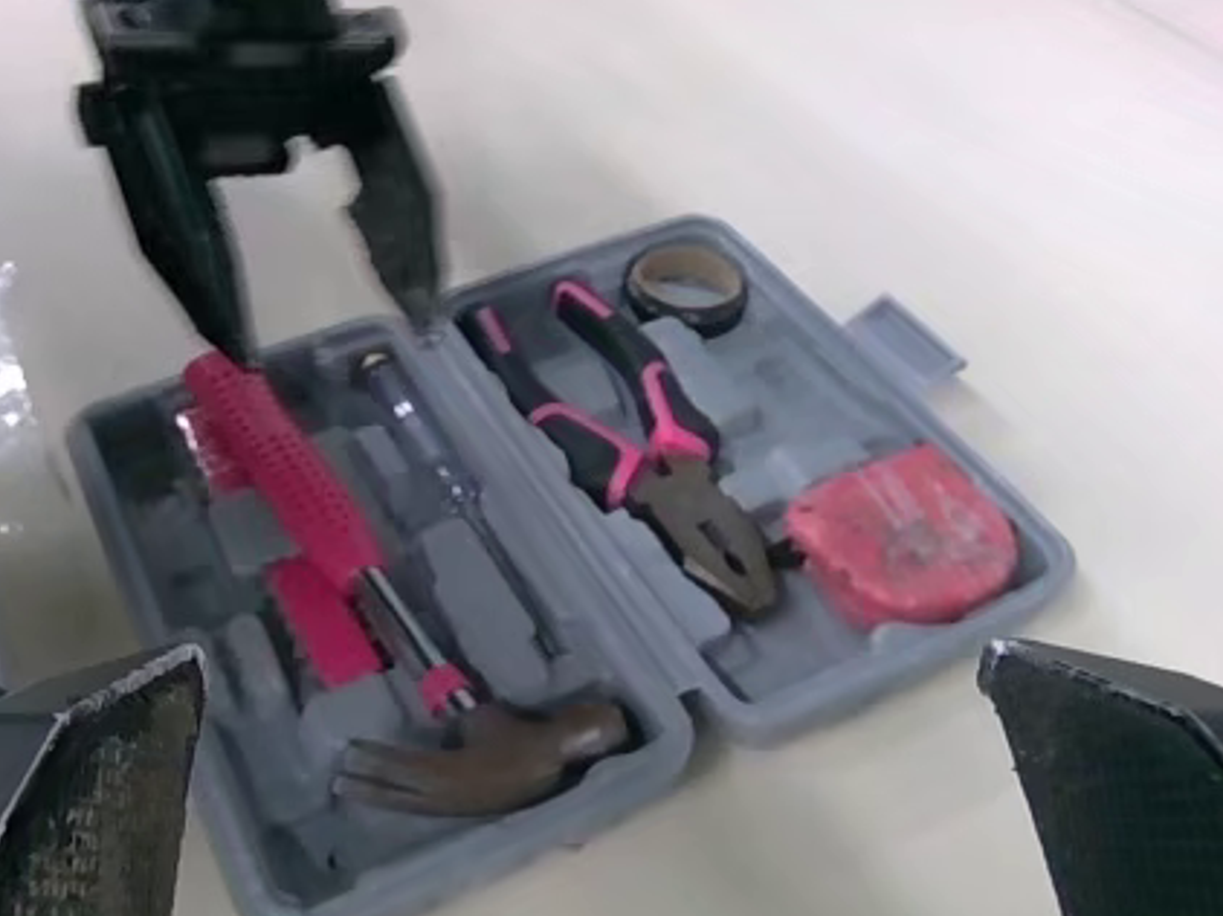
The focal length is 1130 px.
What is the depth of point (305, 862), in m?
0.271
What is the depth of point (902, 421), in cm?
34.4
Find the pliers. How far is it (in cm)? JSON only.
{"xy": [647, 468], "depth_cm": 33.6}
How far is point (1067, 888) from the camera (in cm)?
9.0
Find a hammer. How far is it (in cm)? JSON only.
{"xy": [291, 476], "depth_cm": 33.4}
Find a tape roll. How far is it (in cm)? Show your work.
Pixel: (688, 279)
Endpoints: (626, 268), (747, 301)
Size in the image = √((747 - 626)² + (301 - 268)²) = 125 px
Actual size ≈ 4.3 cm
Distance = focal length · actual size / size in the image = 1130 · 4.3 / 125 = 38.9 cm
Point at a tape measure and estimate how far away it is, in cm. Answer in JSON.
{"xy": [896, 534], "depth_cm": 31.1}
